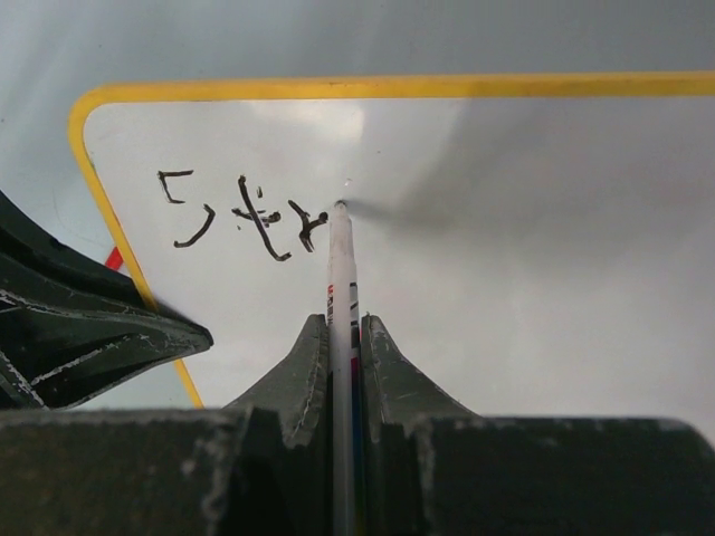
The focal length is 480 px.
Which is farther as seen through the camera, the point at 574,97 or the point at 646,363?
the point at 646,363

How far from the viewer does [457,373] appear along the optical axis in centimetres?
23.3

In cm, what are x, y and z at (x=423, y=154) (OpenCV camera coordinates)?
(2.3, -3.9, 16.5)

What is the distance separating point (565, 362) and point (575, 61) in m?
0.268

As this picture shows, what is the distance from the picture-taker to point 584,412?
0.770 ft

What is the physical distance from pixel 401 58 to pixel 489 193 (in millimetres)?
268

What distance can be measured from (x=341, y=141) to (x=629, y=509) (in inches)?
5.84

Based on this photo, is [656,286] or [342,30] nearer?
[656,286]

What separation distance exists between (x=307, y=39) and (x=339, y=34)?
27 mm

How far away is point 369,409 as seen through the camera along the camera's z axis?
78 millimetres

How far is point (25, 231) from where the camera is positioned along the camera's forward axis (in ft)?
0.685

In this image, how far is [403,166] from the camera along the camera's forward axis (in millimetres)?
169

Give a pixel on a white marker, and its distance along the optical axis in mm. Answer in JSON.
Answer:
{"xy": [339, 262], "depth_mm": 149}

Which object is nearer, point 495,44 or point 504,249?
point 504,249

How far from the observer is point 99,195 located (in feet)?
0.631

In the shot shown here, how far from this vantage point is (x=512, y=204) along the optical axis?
0.567ft

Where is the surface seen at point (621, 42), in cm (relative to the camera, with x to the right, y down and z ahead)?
(20.4, -17.4, 37.2)

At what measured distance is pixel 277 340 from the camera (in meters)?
0.240
